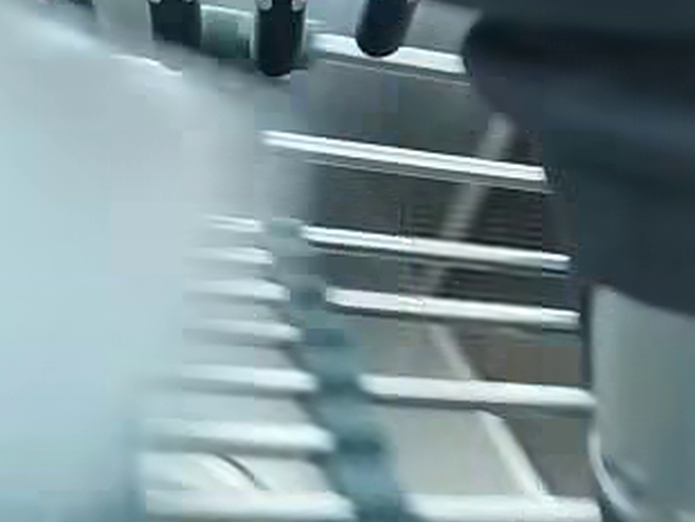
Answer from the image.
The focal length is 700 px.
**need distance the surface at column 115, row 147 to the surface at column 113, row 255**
0.015 meters

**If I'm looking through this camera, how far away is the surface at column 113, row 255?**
0.087 meters

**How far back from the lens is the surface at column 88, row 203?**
0.087 meters

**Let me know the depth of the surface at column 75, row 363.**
0.084 meters

